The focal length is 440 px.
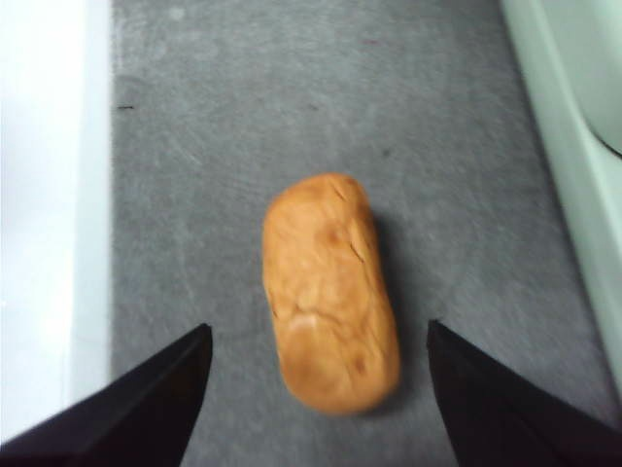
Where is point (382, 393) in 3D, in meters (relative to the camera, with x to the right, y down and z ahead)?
(0.023, 0.058, 0.158)

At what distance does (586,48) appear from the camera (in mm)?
155

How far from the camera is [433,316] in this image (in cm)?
19.8

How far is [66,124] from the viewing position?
9.35 inches

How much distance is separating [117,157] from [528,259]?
21.0 centimetres

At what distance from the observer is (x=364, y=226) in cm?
16.7

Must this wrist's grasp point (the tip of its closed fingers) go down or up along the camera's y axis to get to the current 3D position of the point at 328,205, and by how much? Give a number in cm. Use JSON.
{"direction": "up", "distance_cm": 4.0}

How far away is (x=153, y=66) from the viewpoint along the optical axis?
245 millimetres

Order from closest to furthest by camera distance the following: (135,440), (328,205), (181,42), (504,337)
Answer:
(135,440) → (328,205) → (504,337) → (181,42)

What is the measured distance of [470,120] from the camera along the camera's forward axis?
0.225 metres

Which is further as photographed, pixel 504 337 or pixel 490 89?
pixel 490 89

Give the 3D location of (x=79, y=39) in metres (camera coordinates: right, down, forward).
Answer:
(-0.138, -0.111, 0.254)

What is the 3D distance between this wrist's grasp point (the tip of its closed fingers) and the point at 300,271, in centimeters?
4.1

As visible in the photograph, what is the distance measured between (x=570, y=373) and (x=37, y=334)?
9.42 inches

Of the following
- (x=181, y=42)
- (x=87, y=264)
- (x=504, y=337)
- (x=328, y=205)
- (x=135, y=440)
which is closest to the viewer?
(x=135, y=440)

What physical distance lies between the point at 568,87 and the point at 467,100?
0.064 metres

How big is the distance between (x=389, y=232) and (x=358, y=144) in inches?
1.93

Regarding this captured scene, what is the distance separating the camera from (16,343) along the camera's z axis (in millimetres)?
204

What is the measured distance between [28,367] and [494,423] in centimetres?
20.5

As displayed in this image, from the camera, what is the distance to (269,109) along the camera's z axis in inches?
9.17

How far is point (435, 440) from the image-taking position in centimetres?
18.3

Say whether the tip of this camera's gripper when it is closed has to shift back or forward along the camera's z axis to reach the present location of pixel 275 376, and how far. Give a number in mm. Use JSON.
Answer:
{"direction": "forward", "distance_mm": 71}

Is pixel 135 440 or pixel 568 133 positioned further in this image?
pixel 568 133

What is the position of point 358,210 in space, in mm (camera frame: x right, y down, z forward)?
(15, -8, 168)

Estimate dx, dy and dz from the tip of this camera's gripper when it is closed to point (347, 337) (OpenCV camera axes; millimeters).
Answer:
(9, 7, 30)

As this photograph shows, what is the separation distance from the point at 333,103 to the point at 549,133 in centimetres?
10.4

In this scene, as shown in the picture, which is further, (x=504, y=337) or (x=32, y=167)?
(x=32, y=167)
